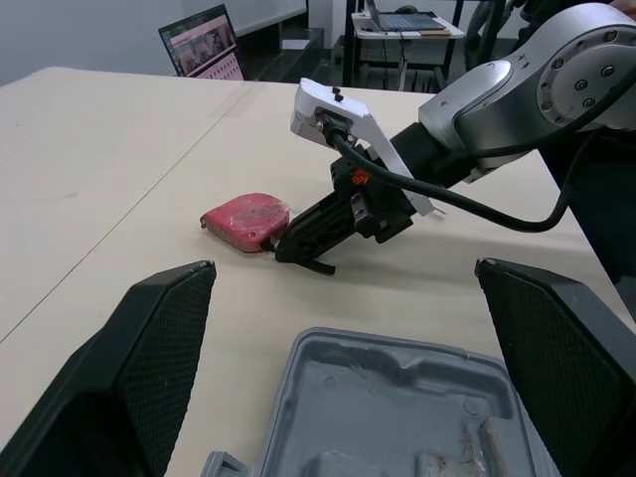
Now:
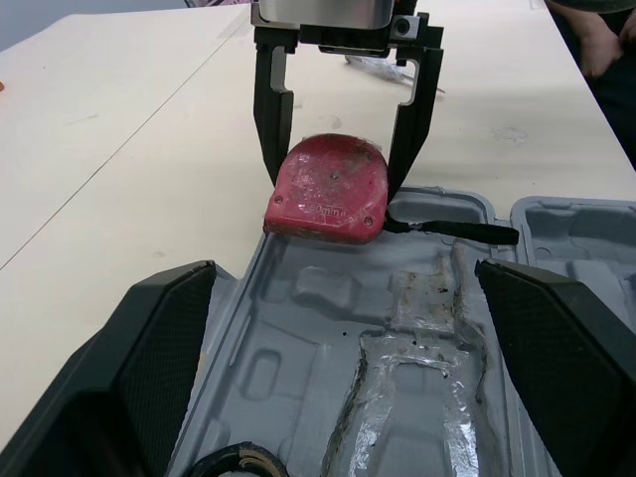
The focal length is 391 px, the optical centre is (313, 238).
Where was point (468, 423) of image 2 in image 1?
out of view
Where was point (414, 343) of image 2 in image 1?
out of view
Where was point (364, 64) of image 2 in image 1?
hidden
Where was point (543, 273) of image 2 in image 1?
on the gripper
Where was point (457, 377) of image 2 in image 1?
out of view
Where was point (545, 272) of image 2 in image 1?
on the gripper
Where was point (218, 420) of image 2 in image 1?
out of view
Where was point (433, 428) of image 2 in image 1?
out of view
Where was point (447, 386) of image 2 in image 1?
out of view
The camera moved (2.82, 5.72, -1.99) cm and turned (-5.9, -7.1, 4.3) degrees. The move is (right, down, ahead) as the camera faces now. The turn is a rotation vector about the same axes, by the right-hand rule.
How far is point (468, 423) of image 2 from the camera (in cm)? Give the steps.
Same point in image 1: out of view, so can't triangulate
Estimated depth: about 15.2 cm
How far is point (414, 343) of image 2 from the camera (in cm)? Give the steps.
Same point in image 1: out of view, so can't triangulate
Estimated depth: about 17.8 cm
